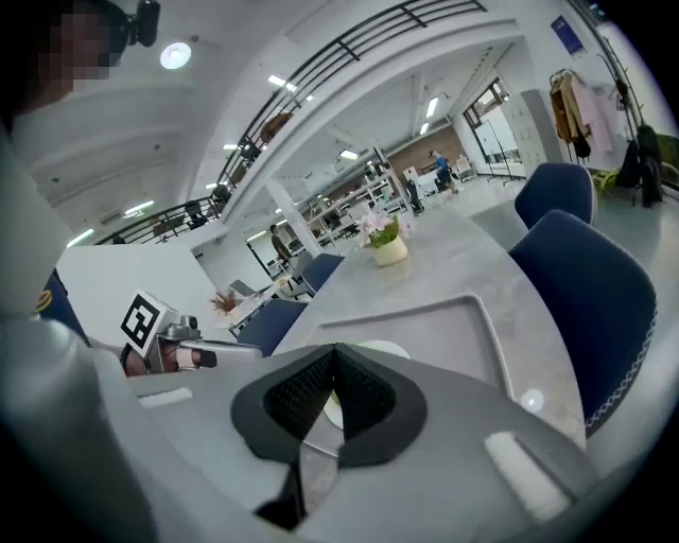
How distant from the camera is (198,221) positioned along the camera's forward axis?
4228 millimetres

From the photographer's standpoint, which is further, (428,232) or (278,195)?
(278,195)

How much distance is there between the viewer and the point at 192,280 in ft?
8.28

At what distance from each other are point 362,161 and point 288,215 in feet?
6.39

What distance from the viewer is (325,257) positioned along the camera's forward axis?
1096 mm

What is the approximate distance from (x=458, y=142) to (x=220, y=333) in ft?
32.16

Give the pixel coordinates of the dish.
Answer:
[384,348]

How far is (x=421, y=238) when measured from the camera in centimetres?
63.1

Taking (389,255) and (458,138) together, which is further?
(458,138)

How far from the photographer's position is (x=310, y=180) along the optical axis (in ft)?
8.90

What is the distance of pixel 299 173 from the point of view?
415.2 centimetres

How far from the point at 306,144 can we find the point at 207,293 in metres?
3.49

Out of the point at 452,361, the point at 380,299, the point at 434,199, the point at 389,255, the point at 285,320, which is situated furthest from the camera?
the point at 434,199

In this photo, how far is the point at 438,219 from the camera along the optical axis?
0.70 meters

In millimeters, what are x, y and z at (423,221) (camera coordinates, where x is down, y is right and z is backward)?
(-254, 483, -795)

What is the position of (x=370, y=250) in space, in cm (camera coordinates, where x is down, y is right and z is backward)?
(-9.1, 19.2, -86.0)

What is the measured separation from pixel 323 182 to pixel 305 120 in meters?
1.17

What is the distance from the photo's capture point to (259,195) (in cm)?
377.3
